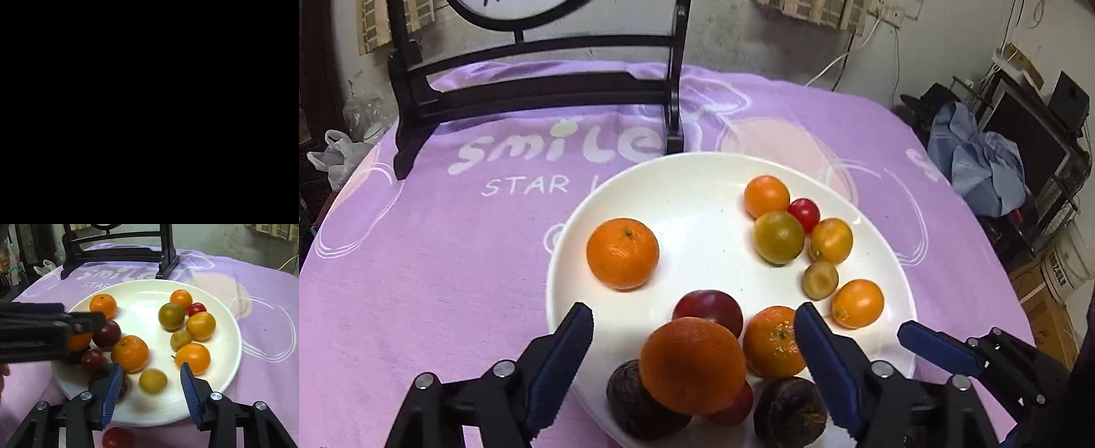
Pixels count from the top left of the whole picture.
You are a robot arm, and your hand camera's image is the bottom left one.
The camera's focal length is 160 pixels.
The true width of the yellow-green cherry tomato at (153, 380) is 0.028 m.
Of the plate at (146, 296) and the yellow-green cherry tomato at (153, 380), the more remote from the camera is the plate.
